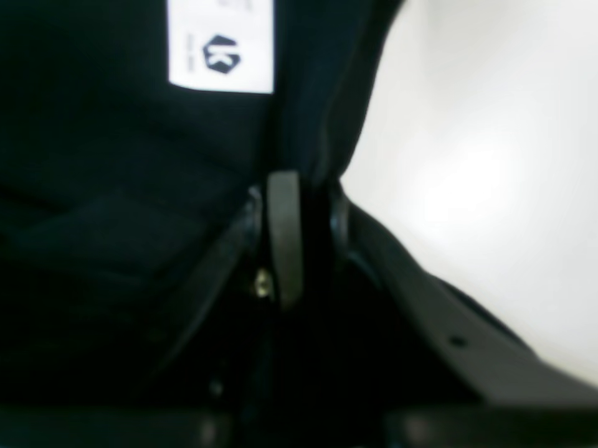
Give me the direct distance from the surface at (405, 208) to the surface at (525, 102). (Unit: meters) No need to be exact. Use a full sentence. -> From the surface at (405, 208) to the surface at (525, 102) it is 0.06 meters.
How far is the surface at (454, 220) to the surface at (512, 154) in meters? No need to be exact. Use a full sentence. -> A straight line from the surface at (454, 220) to the surface at (512, 154) would be 0.03 meters long.
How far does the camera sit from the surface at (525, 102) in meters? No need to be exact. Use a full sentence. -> The image puts the surface at (525, 102) at a depth of 0.12 meters.
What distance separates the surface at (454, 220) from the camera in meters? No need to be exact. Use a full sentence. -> Relative to the camera, the surface at (454, 220) sits at a depth of 0.12 meters.
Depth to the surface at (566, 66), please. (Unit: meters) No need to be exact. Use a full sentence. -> From the lens, the surface at (566, 66) is about 0.12 meters away.
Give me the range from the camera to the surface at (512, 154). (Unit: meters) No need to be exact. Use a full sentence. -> The distance from the camera to the surface at (512, 154) is 0.12 meters.
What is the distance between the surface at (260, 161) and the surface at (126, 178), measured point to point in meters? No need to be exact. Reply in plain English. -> Straight-line distance, the surface at (260, 161) to the surface at (126, 178): 0.05 meters.
